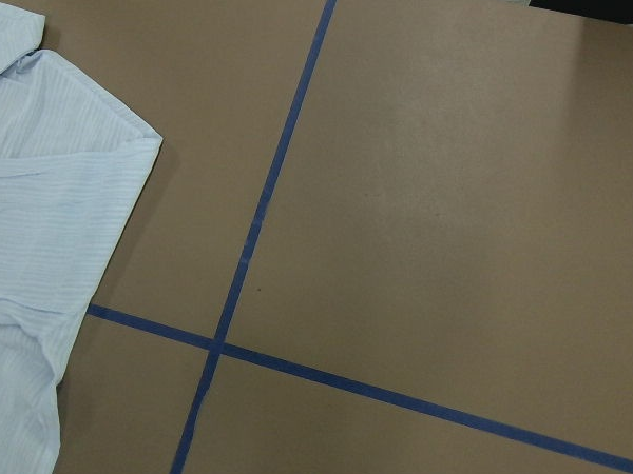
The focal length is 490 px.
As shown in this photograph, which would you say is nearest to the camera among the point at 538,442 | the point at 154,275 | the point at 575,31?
the point at 538,442

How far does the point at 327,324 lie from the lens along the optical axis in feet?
1.385

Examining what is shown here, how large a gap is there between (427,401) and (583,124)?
0.958 feet

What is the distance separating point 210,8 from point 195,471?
44.5 centimetres

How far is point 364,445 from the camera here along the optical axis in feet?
1.302

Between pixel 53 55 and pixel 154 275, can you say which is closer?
pixel 154 275

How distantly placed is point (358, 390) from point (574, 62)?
0.371m

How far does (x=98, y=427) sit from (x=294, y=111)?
333 millimetres

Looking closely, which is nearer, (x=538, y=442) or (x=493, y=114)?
(x=538, y=442)

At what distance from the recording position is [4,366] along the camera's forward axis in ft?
1.385

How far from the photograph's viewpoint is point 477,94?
0.468 m

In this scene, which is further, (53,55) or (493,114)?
(53,55)

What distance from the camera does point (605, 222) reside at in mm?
432

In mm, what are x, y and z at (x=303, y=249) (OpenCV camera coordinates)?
(-12, 11, 439)

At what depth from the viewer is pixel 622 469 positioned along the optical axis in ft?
1.257

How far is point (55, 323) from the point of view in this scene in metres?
0.418

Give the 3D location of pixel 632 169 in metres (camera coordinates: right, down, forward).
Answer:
(0.286, -0.062, 0.442)

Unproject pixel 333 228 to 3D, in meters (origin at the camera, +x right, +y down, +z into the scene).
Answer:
(0.016, -0.008, 0.443)

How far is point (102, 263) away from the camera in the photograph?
43.9cm

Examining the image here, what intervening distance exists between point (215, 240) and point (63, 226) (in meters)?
0.145

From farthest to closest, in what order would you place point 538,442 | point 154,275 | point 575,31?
point 575,31 > point 154,275 > point 538,442

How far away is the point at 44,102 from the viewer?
1.610ft

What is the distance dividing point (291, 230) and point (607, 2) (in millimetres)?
440
